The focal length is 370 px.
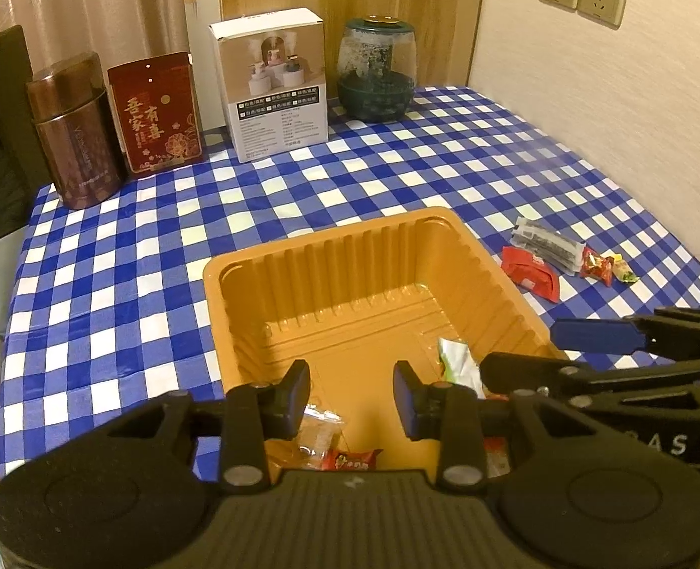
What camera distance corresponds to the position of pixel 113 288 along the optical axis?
0.32 m

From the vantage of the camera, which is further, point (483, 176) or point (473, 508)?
point (483, 176)

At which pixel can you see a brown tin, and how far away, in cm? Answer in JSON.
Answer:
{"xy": [75, 130], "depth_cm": 33.2}

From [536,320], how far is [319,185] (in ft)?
0.95

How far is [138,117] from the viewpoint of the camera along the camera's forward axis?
0.38 metres

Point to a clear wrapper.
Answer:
[318,427]

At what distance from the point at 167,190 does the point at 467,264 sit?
362mm

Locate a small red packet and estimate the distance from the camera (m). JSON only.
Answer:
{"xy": [351, 459], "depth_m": 0.224}

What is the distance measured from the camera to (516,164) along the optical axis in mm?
486

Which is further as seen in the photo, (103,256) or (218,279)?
(103,256)

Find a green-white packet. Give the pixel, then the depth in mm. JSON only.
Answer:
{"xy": [458, 361], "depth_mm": 259}

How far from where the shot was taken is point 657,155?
1.334 ft

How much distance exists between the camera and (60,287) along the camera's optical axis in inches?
12.35

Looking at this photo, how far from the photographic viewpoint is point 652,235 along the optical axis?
40.4cm

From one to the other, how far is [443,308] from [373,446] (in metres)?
0.13

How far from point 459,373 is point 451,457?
20.0cm

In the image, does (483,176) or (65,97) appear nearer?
(65,97)

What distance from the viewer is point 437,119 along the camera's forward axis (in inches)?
22.26

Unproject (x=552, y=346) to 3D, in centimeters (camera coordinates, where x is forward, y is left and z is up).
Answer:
(22.3, -13.4, -4.2)

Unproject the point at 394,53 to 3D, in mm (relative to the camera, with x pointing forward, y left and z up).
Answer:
(459, -62, 324)

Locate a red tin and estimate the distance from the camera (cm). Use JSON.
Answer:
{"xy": [158, 112], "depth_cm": 39.1}

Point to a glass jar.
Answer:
(375, 70)

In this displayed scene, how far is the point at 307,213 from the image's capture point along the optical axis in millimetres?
400
